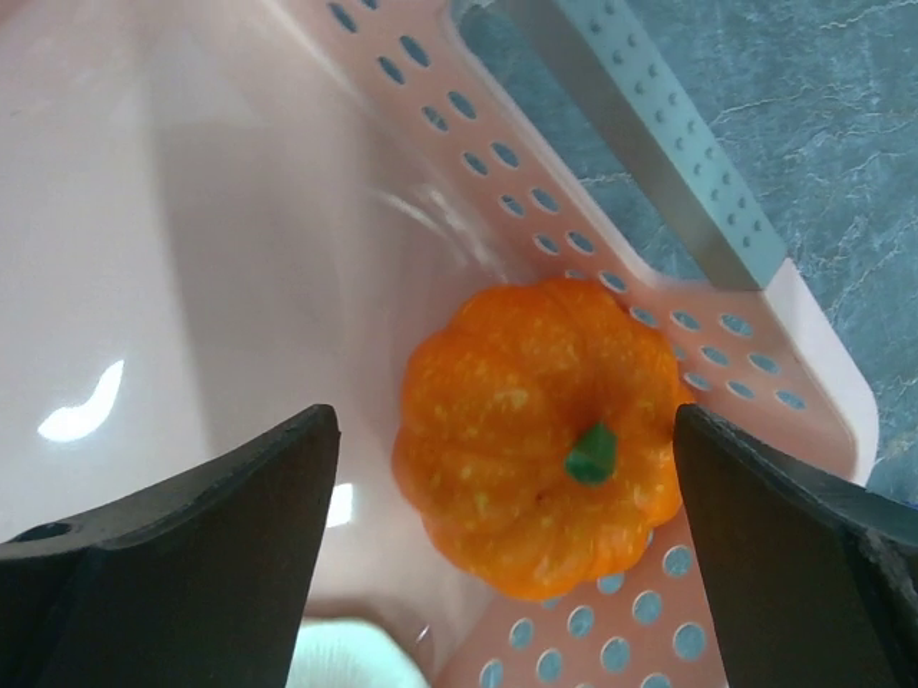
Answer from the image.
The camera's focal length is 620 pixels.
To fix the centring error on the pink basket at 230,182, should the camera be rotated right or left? left
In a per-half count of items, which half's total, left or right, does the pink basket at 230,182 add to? left
